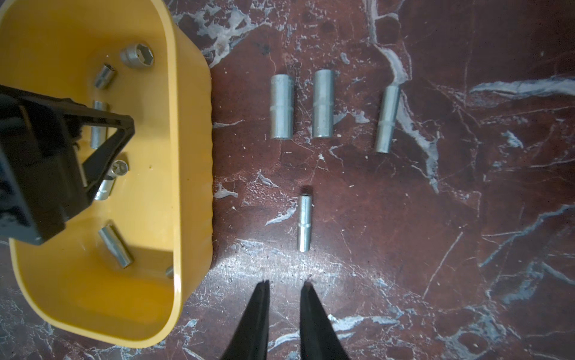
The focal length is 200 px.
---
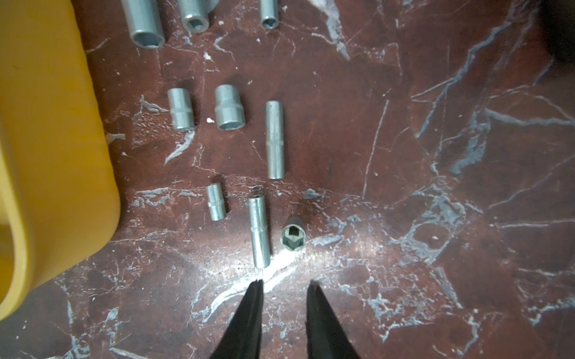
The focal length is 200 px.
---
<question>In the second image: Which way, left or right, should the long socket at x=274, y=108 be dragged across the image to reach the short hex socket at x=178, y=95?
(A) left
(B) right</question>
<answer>(A)</answer>
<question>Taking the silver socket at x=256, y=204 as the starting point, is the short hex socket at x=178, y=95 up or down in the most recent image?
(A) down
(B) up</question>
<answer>(B)</answer>
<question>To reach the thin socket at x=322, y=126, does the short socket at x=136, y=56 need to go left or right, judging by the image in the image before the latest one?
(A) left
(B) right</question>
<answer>(B)</answer>
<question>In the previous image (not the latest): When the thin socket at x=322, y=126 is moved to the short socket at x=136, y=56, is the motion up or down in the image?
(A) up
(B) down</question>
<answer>(A)</answer>
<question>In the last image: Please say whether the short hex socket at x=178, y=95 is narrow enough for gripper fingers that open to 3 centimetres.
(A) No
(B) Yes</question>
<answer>(B)</answer>
